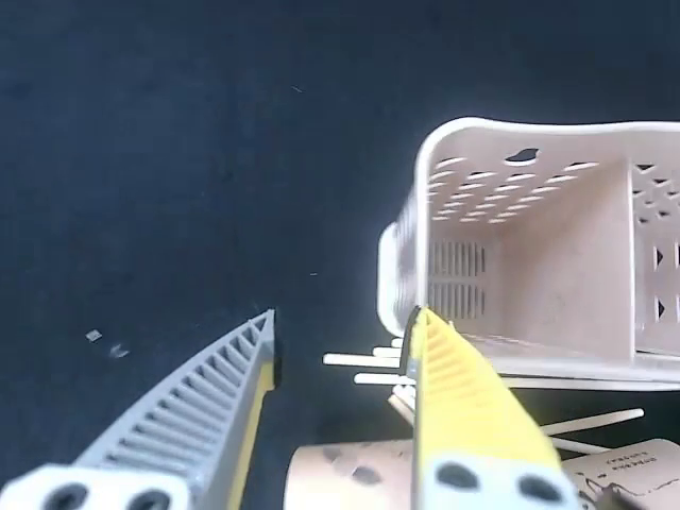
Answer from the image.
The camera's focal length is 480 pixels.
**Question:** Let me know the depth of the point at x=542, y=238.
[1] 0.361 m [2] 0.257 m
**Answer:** [2] 0.257 m

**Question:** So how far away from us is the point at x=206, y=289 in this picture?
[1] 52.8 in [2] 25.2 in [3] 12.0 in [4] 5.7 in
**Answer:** [3] 12.0 in

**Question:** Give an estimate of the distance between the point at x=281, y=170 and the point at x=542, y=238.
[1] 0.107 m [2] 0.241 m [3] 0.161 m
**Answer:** [3] 0.161 m

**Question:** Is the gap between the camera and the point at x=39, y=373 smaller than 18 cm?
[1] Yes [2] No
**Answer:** [2] No

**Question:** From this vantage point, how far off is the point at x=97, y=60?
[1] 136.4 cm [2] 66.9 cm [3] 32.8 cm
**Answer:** [3] 32.8 cm

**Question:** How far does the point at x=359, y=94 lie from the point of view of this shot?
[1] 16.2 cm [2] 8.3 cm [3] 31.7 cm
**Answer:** [3] 31.7 cm

